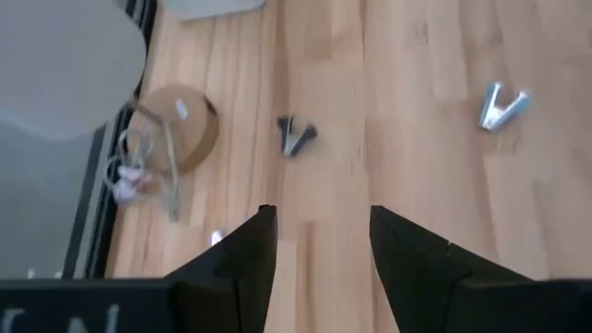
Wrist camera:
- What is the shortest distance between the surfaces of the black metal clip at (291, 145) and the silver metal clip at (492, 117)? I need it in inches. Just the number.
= 8
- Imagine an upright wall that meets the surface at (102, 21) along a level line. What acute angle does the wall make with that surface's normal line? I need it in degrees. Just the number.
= 86
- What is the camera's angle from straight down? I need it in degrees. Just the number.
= 22
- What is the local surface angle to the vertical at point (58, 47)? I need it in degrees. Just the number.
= 6
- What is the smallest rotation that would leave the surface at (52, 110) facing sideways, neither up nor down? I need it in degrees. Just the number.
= 9
